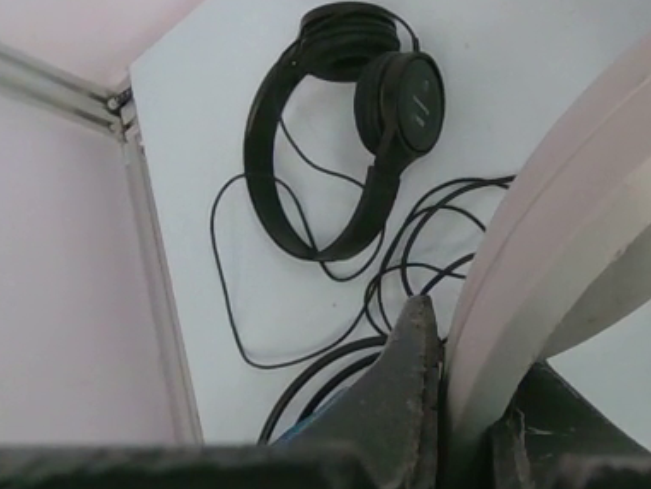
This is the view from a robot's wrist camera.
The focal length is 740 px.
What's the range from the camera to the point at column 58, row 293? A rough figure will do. around 65 centimeters
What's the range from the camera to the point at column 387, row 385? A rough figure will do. around 10 centimeters
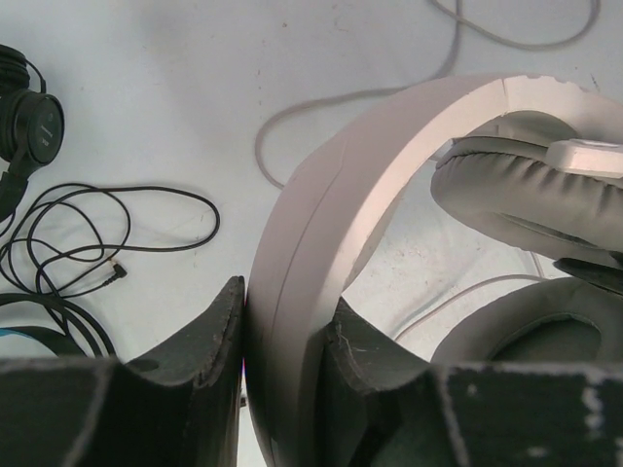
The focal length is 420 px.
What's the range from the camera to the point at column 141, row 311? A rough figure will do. around 39 centimeters
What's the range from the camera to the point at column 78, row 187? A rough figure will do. around 40 centimeters
